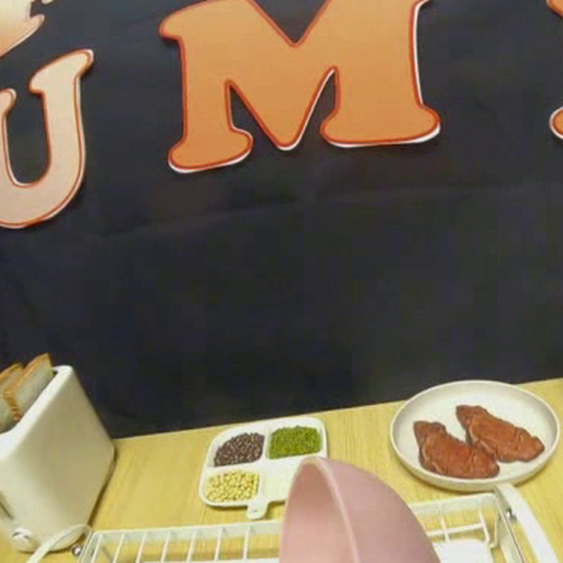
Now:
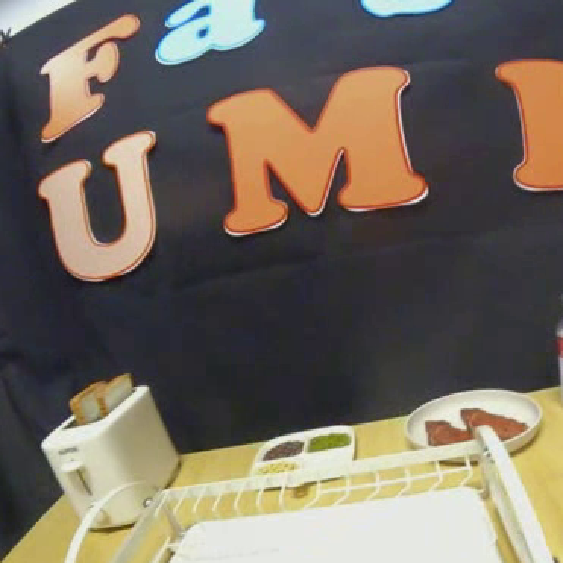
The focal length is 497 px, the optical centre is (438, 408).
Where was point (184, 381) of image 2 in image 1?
[121, 346]
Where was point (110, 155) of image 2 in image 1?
[37, 80]
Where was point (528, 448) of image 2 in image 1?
[542, 475]
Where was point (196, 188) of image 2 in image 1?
[137, 114]
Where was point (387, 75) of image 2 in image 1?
out of view
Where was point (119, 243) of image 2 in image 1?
[42, 182]
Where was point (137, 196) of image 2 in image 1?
[65, 125]
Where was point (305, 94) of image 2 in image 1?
[292, 3]
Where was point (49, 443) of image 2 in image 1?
out of view
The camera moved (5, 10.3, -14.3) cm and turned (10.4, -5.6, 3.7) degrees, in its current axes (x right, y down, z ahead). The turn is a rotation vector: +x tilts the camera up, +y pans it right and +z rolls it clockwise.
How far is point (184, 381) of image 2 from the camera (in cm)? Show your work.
Same point in image 1: (121, 346)
Lens distortion: too large to triangulate
Depth ~ 81.3 cm
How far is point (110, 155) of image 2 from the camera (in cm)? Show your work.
Same point in image 1: (37, 80)
Lens distortion: too large to triangulate
Depth ~ 61.7 cm
